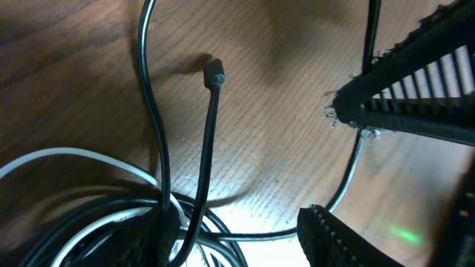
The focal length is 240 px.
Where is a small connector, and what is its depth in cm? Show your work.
Position in the image: (213, 70)
Endpoints: (203, 74), (224, 74)
Size in pixels = 224 − 203 = 21 px
Actual size ≈ 1.2 cm
Distance from the camera = focal length × actual size ÷ size in pixels = 240 × 1.2 ÷ 21 = 13.7 cm
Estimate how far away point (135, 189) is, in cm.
13.1
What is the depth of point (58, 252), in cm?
11.0
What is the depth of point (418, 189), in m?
0.274
